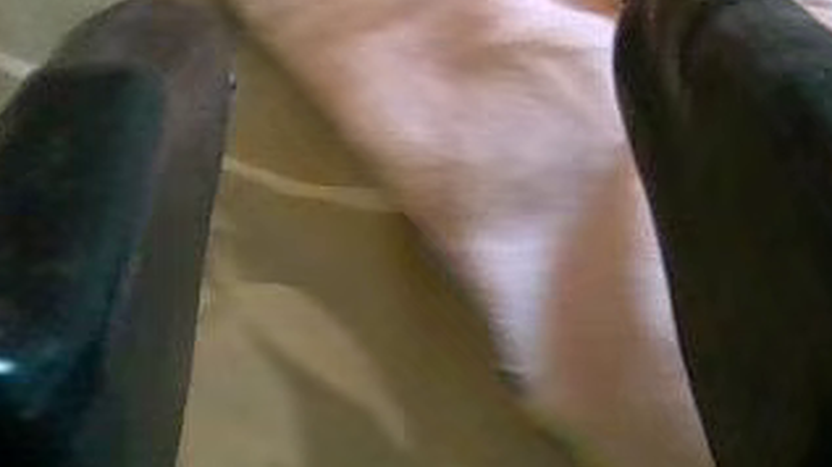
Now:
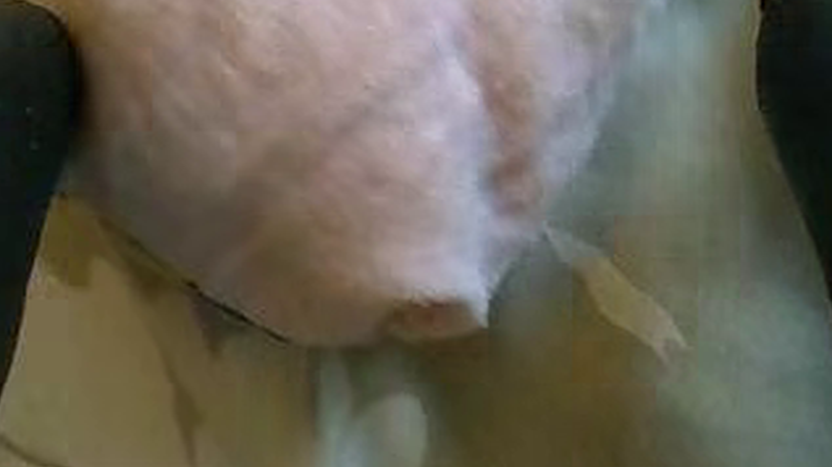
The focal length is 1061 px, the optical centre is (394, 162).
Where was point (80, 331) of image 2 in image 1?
out of view
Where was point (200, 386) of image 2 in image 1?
out of view
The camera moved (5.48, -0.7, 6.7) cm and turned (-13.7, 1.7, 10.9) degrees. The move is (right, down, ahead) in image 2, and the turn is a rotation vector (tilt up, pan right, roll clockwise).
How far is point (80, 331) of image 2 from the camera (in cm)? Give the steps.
Same point in image 1: out of view, so can't triangulate
Estimated depth ≈ 12.8 cm
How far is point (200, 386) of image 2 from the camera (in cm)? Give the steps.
Same point in image 1: out of view, so can't triangulate
Estimated depth ≈ 12.4 cm
